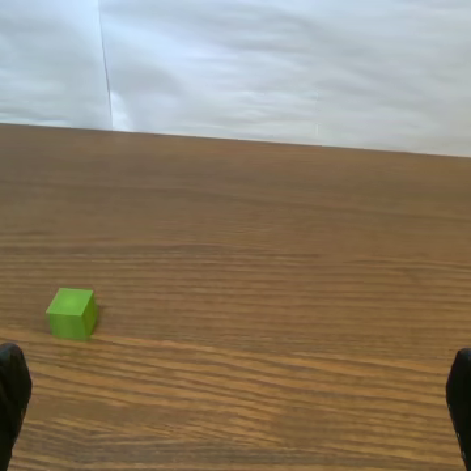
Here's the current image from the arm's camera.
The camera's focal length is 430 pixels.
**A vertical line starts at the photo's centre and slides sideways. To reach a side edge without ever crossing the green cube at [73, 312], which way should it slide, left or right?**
right

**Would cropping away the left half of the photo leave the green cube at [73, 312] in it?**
no

